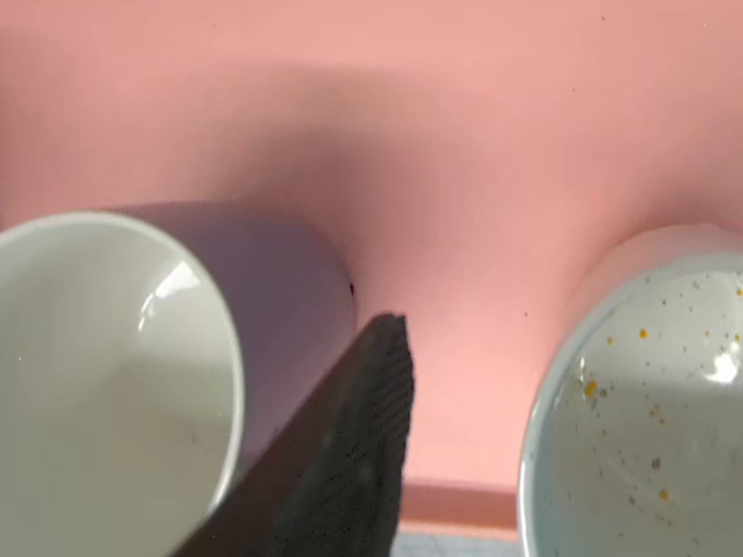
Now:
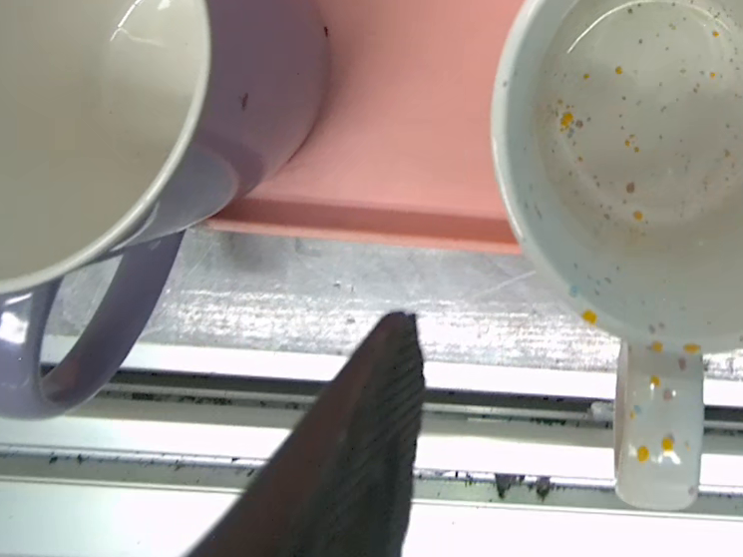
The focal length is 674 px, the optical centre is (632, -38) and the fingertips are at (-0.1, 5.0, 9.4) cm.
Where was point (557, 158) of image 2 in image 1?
[580, 434]
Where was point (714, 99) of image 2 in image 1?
[740, 364]
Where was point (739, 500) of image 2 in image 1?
out of view
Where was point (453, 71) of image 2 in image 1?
[477, 332]
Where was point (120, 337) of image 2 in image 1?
out of view
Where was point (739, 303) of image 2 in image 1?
out of view
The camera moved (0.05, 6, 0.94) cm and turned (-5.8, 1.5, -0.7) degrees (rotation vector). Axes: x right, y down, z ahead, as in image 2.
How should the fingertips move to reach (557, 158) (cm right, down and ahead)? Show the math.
Same point in image 1: (580, 434)
Lens distortion: small, but non-square pixels can throw off triangulation
Estimated depth ≈ 22.5 cm
Right of the camera ≈ -2.5 cm
Down from the camera ≈ 6.1 cm
From the fingertips = (right, down, depth) - fingertips = (-2.5, 6.1, 22.5) - (-0.1, 5.0, 9.4) = (-2.4, 1.1, 13.1) cm
Between the fingers? no
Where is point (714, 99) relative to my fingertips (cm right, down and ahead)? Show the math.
Same point in image 1: (740, 364)
Lens distortion: small, but non-square pixels can throw off triangulation
Estimated depth ≈ 23.4 cm
Right of the camera ≈ 2.9 cm
Down from the camera ≈ 4.5 cm
From the fingertips = (right, down, depth) - fingertips = (2.9, 4.5, 23.4) - (-0.1, 5.0, 9.4) = (3.0, -0.5, 14.0) cm
Between the fingers? no
